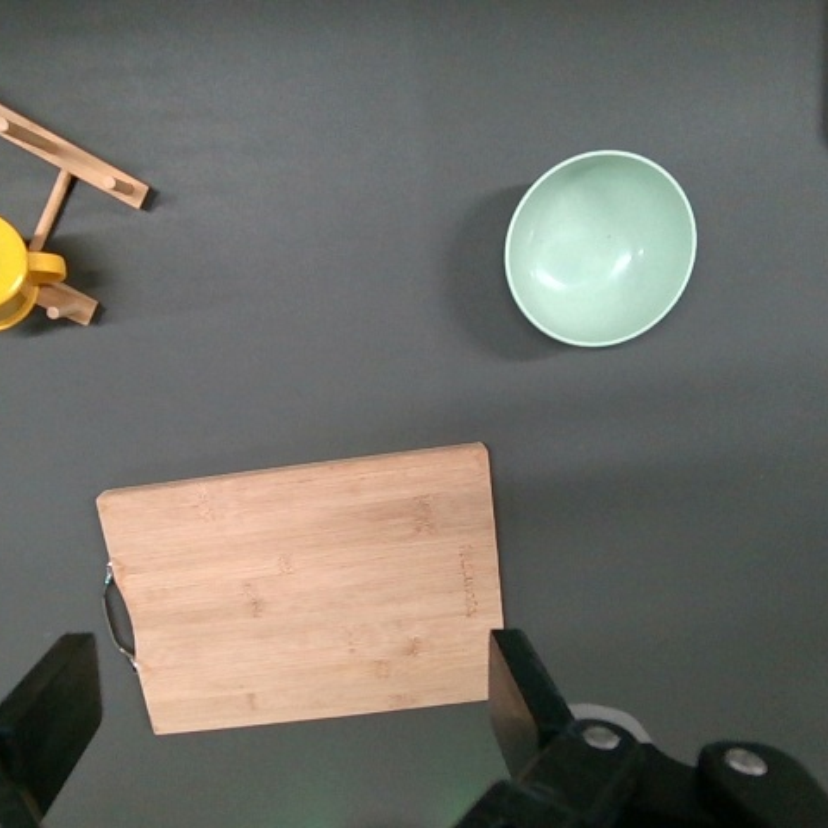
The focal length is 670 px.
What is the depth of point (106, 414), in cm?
56.2
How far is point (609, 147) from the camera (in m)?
0.506
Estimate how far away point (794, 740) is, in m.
0.624
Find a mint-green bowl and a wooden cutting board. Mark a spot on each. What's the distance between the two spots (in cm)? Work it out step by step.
Mint-green bowl: pixel (602, 232), depth ~ 50.9 cm
Wooden cutting board: pixel (319, 590), depth ~ 58.1 cm
Gap in the image plane ~ 36.5 cm
Depth gap = 58.1 - 50.9 = 7.2 cm
Total distance = sqrt(gap in the image plane**2 + depth gap**2) = sqrt(36.5**2 + 7.2**2) = 37.2 cm
